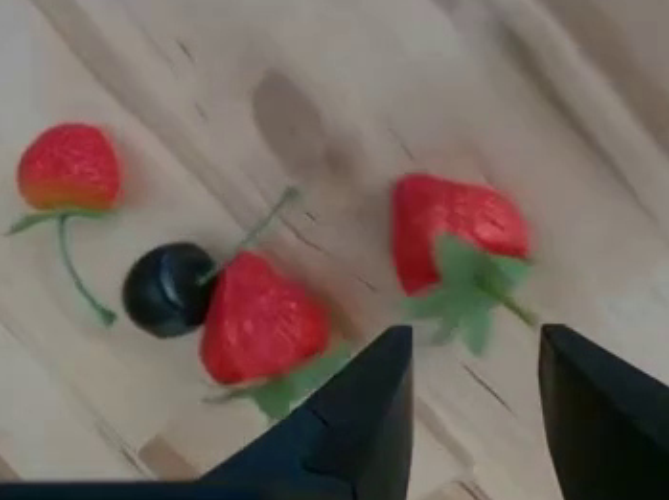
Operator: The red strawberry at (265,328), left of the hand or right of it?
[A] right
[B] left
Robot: B
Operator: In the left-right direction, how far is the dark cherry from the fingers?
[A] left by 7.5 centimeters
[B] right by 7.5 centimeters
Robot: A
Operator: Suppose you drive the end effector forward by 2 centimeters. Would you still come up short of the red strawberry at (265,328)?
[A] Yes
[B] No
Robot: A
